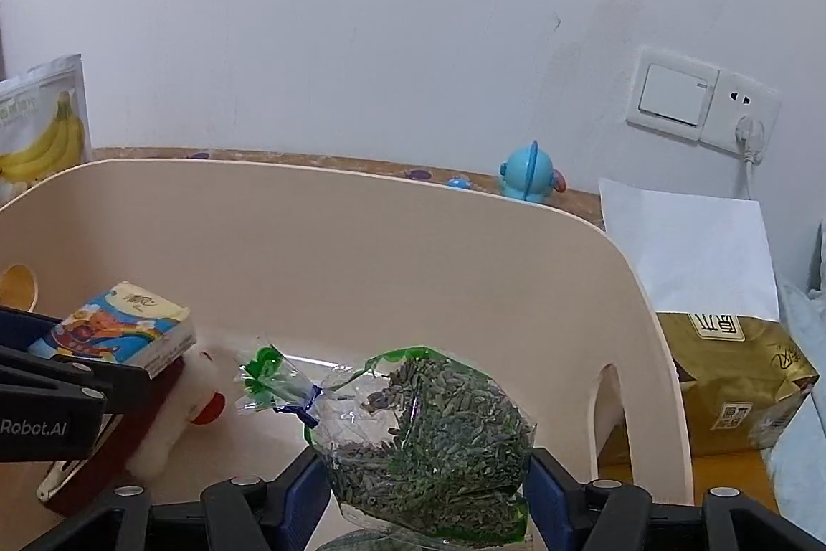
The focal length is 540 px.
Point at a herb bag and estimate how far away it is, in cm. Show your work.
Pixel: (424, 445)
Edge pixels: (377, 528), (389, 352)
Apparent size = √((389 - 377)² + (528 - 352)²) = 176 px
Actual size ≈ 4.5 cm
Distance from the camera = focal length · actual size / apparent size = 540 · 4.5 / 176 = 13.8 cm
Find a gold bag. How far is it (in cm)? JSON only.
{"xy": [742, 374], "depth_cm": 24.6}
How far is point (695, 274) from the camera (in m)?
0.287
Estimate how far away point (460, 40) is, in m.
0.467
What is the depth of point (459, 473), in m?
0.123
